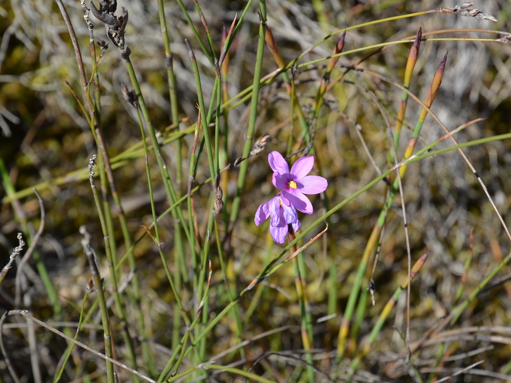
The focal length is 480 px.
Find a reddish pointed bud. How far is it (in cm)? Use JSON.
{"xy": [412, 58], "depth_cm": 16.0}
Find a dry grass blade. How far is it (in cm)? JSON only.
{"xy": [28, 252], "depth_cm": 19.3}
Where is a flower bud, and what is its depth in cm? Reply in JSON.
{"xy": [336, 52], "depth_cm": 17.3}
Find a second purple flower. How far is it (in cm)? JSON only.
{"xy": [296, 181], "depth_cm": 17.8}
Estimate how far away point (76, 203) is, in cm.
27.1
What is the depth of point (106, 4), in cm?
13.5
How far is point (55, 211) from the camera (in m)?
0.269
